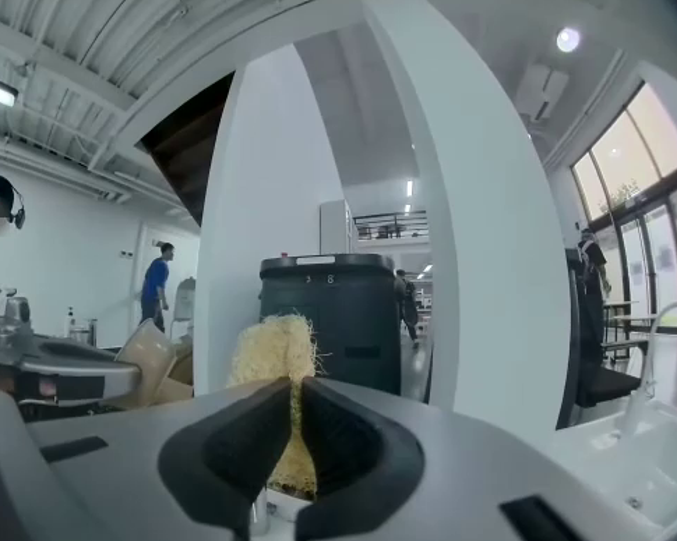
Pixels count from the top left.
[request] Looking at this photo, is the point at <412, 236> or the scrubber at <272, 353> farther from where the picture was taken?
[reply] point at <412, 236>
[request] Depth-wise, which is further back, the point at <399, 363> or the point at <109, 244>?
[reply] point at <109, 244>
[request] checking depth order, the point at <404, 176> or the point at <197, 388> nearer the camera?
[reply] point at <197, 388>
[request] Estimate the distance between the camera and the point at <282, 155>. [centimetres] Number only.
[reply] 133
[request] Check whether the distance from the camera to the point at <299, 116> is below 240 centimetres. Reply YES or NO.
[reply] YES
